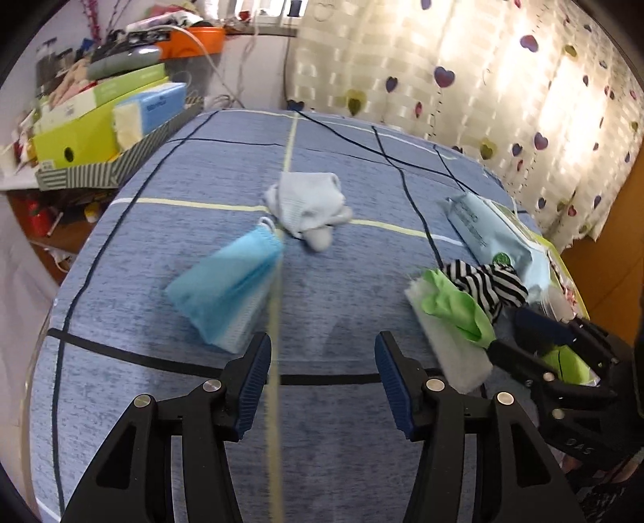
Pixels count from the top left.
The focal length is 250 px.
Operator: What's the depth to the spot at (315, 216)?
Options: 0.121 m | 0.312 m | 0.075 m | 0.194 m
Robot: 0.194 m
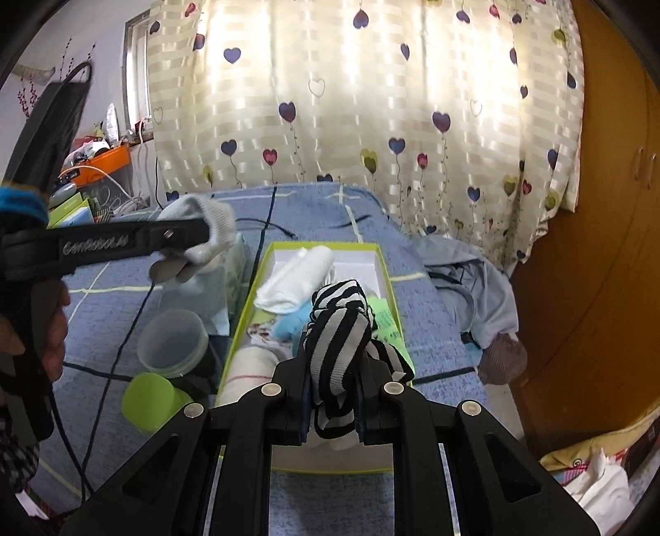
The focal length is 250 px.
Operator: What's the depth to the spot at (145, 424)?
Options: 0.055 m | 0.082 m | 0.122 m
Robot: 0.122 m
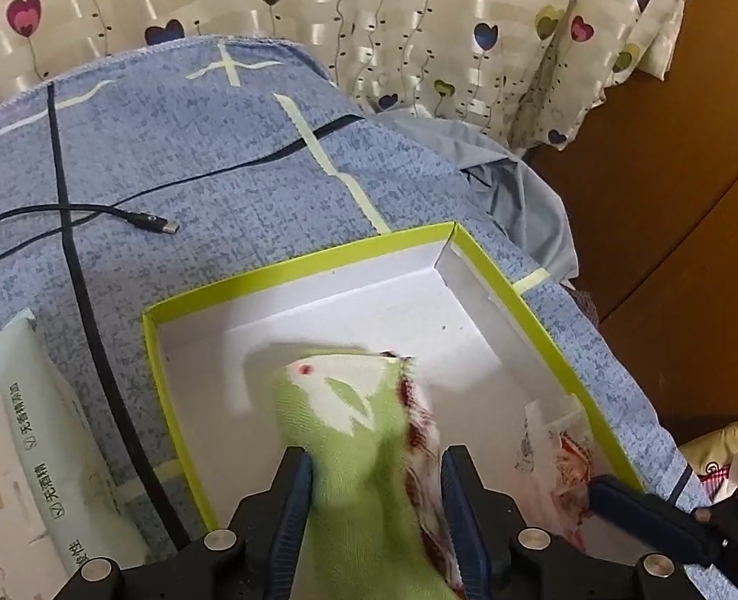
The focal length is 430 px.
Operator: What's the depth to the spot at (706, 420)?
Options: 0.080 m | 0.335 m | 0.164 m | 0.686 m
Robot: 0.686 m
